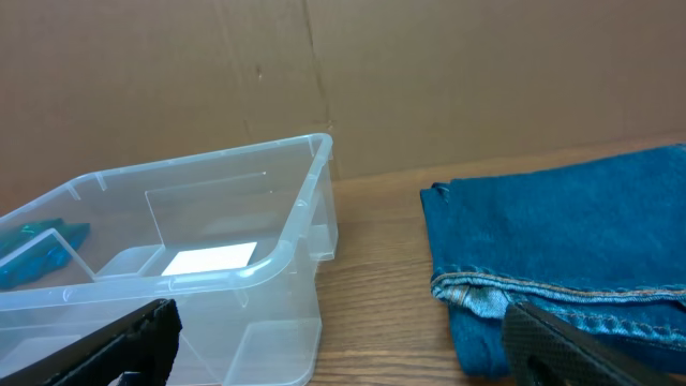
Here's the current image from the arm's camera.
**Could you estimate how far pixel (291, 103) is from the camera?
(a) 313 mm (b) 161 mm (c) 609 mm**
c

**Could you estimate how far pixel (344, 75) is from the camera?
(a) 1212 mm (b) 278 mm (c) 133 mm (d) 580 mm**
d

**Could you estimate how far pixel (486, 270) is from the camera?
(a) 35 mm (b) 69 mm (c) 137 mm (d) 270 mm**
d

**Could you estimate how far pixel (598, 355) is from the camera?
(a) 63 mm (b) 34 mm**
a

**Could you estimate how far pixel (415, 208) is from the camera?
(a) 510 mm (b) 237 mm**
a

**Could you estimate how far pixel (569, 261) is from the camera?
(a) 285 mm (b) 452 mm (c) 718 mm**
a

